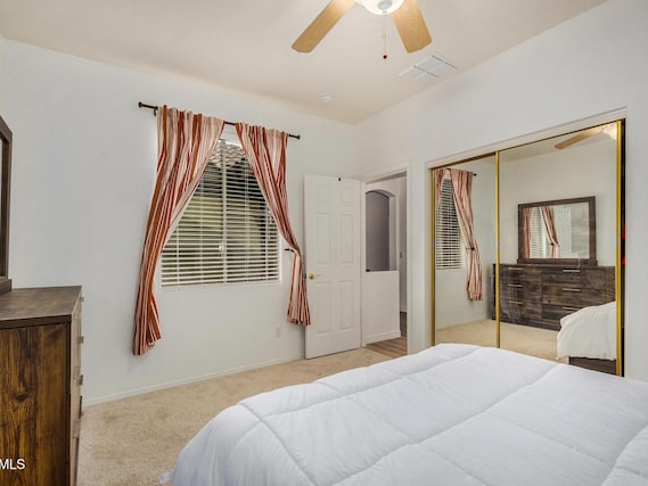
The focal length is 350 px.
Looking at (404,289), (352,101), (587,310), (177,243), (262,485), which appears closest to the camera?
(262,485)

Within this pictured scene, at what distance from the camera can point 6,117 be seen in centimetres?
253

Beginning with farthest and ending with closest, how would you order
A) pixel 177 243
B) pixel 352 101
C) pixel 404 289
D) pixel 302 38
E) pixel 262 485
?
pixel 404 289
pixel 352 101
pixel 177 243
pixel 302 38
pixel 262 485

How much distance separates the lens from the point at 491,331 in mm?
3188

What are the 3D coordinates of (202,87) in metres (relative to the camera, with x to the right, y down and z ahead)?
(-1.19, -1.51, 3.35)

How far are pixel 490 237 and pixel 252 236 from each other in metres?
2.30

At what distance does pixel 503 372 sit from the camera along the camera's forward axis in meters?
1.70

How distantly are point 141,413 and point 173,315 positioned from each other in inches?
33.3

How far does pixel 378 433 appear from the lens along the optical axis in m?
1.13

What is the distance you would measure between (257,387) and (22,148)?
2.71 m

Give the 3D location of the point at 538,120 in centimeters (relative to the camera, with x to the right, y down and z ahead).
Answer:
(164, -95, 278)

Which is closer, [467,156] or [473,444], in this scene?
[473,444]

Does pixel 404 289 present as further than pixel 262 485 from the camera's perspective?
Yes

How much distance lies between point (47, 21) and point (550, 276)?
4.12 metres

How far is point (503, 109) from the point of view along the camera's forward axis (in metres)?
3.01

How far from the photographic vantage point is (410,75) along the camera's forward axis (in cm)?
302

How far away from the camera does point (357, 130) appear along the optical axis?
4.54 m

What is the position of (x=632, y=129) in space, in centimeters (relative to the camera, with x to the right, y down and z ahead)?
(196, -72, 233)

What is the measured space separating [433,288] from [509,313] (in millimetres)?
760

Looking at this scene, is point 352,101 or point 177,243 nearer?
point 177,243

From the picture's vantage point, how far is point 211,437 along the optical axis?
4.04ft

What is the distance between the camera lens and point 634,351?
2306 millimetres

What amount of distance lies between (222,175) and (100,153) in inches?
41.9
